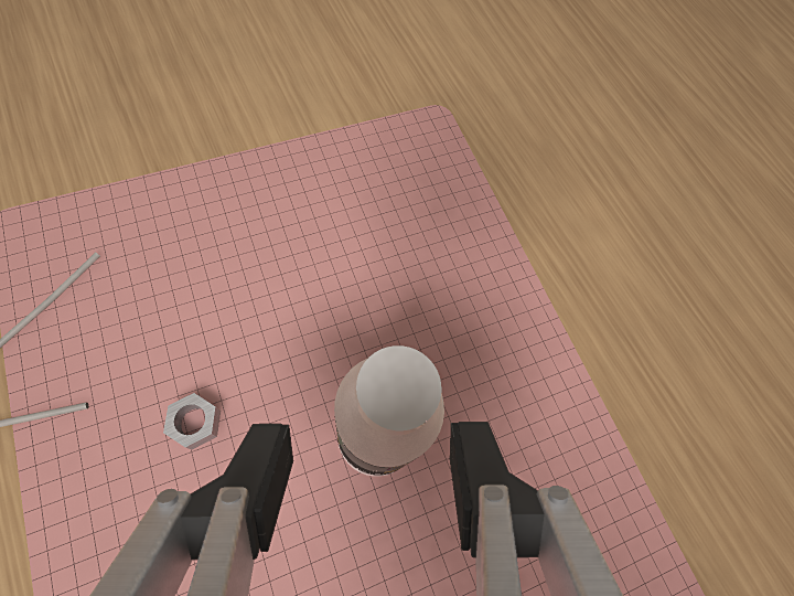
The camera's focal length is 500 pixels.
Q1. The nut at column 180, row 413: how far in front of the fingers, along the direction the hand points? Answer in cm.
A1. I'd say 11 centimeters.

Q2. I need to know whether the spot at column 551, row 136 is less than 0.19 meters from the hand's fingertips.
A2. No

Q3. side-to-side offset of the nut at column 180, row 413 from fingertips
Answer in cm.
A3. Looks like 11 centimeters to the left.

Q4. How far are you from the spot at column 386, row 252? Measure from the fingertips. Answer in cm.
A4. The fingertips are 21 centimeters from the spot at column 386, row 252.

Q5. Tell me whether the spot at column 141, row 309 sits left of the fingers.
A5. Yes

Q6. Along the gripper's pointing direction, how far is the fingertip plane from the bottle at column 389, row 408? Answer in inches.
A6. Something like 1 inch.

